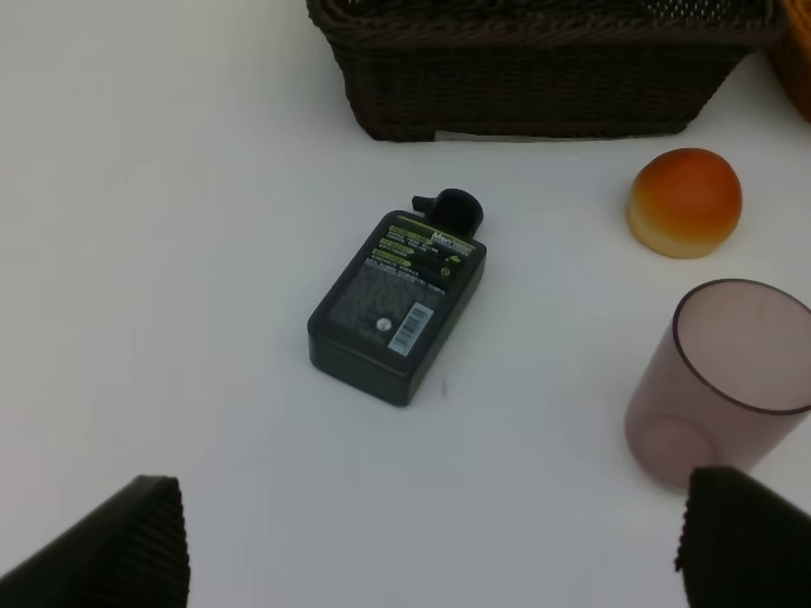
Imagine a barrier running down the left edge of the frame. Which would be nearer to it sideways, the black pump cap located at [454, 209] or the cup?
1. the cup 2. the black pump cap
2. the black pump cap
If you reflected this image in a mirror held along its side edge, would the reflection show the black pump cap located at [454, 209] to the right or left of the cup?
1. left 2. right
2. right
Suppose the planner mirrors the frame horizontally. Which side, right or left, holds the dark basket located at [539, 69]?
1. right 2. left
2. left
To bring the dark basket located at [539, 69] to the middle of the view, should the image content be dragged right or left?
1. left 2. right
1. left
